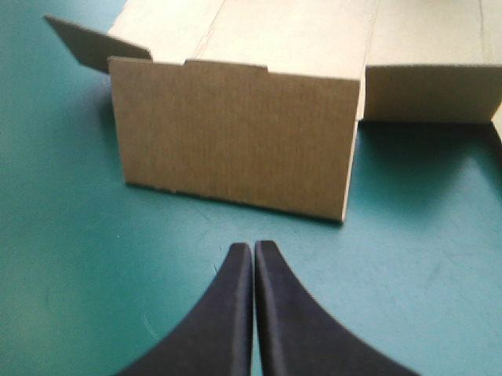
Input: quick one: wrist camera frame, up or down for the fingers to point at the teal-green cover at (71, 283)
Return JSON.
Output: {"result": "down"}
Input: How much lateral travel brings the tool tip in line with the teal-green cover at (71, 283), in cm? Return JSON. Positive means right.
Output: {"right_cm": -10.8}
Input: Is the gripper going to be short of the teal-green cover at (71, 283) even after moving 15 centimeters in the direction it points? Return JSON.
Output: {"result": false}
